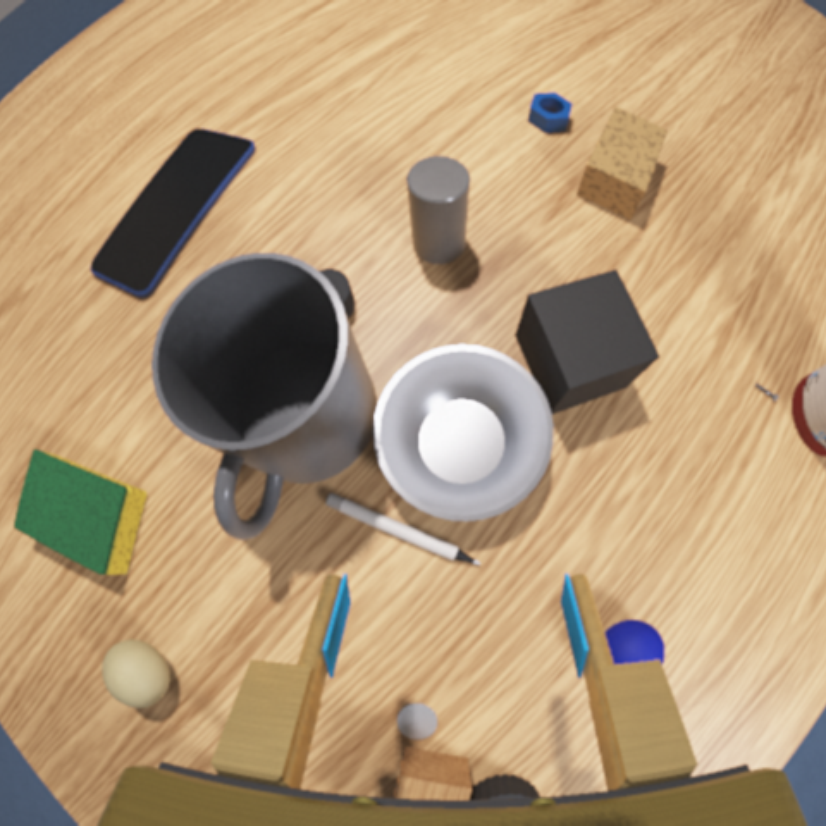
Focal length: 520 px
fingertips nearer the coin at (x=417, y=721) or the mug at (x=264, y=377): The coin
hand move to the ball at (x=135, y=673): 0.176 m left, then 0.114 m down, then 0.031 m forward
the ball at (x=635, y=642) separation from fingertips: 0.143 m
